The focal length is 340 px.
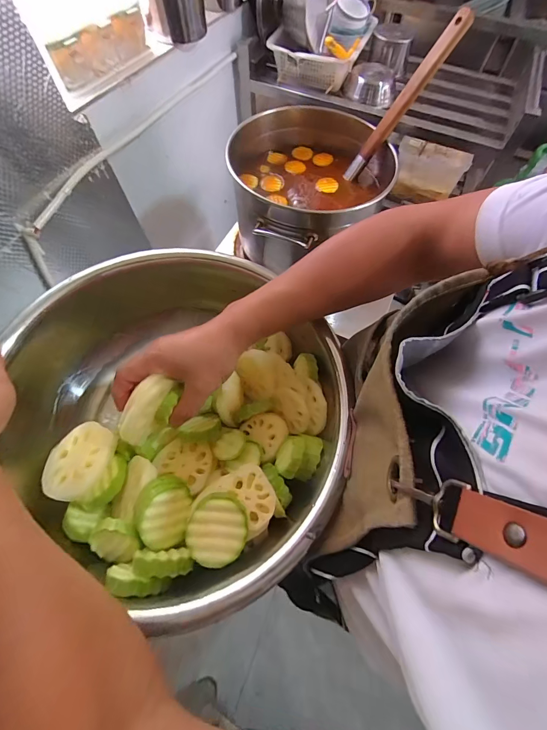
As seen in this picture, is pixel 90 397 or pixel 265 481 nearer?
pixel 265 481

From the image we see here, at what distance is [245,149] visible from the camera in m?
0.797

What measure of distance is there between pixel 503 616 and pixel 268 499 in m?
0.236

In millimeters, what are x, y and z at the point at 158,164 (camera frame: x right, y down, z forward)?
(-443, -787, 1204)

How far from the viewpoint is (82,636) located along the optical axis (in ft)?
0.731

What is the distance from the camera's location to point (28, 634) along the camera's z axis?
0.679 ft

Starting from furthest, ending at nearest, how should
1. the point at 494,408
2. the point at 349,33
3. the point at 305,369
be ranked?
the point at 349,33
the point at 305,369
the point at 494,408

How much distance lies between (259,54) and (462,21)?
0.809m

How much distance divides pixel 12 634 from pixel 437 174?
1.448m

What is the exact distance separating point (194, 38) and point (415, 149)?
36.04 inches

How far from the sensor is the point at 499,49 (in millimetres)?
1404

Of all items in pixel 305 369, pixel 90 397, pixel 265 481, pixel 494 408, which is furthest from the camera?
pixel 90 397

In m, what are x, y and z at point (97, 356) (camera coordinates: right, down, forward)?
(-0.229, -0.019, 0.452)

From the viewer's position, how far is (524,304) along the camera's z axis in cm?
19.0

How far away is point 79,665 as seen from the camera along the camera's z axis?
21.0cm

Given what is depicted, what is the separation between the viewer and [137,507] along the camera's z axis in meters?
0.336

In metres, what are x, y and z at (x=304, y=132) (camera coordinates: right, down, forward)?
(0.083, -0.606, 0.778)

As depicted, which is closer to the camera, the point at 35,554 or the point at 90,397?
the point at 35,554

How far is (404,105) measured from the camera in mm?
620

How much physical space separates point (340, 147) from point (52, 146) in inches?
26.09

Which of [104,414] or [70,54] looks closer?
[104,414]

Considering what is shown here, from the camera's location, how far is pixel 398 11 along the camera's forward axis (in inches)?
52.23

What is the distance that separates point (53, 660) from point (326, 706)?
1105 millimetres
